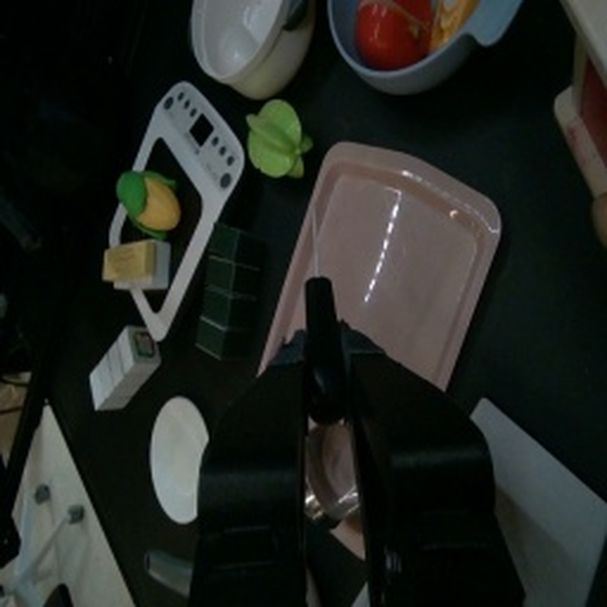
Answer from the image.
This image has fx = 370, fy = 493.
> pink plate visible? (yes/no)
Yes
> Is the white dish seen at (179, 454) less than 19 cm out from the lens? (yes/no)
If something is missing from the image, reply "absent".
No
> camera to the tomato bowl seen at (401, 32) distance pls
Use a full sentence. If something is missing from the image, reply "absent".
Relative to the camera, the tomato bowl seen at (401, 32) sits at a depth of 25.1 cm.
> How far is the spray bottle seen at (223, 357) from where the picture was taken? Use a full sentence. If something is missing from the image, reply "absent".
absent
> The point at (141, 356) vs the point at (591, 295): is the first one nearer the camera? (yes/no)
No
